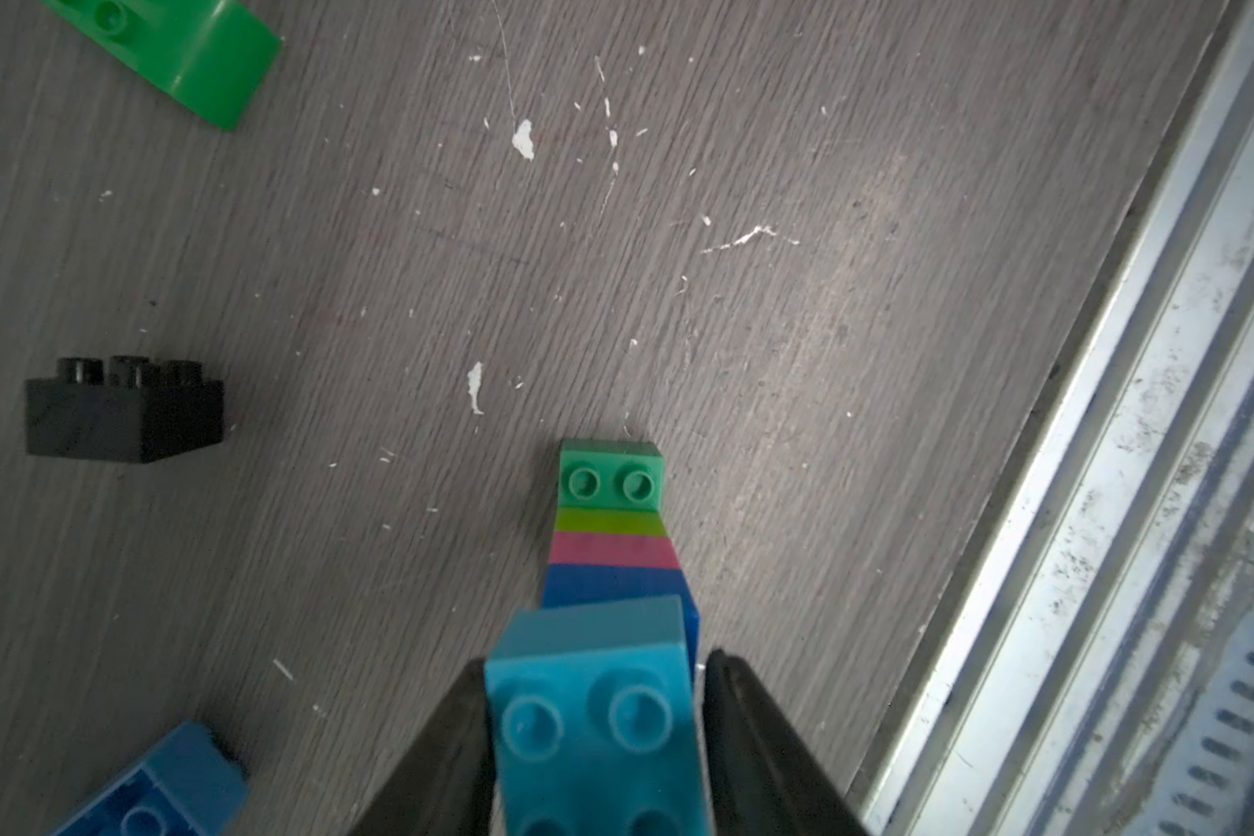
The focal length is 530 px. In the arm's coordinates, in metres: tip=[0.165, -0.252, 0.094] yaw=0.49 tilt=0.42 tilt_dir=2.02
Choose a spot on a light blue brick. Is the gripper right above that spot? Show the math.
Light blue brick: at (597, 738)
Where the gripper would land: (596, 690)
Error right in the picture ≈ 0.000 m
Error up in the picture ≈ 0.006 m, ignoring height (the point only appears below the landing spot because of the viewpoint)
Picture right, in the arm's axes = (cos(yaw), sin(yaw)) = (cos(0.49), sin(0.49)) = (0.882, 0.471)
Picture up, in the arm's axes = (-sin(yaw), cos(yaw)) = (-0.471, 0.882)
Move = error right * picture right + error up * picture up = 0.000 * (0.882, 0.471) + 0.006 * (-0.471, 0.882) = (-0.003, 0.005) m
Goal = tip + move = (0.165, -0.252) + (-0.003, 0.005) = (0.162, -0.247) m
Length of the move = sqrt((-0.003)^2 + 0.005^2) = 0.006 m
Lined up (within 0.02 m)? 0.006 < 0.02, so yes
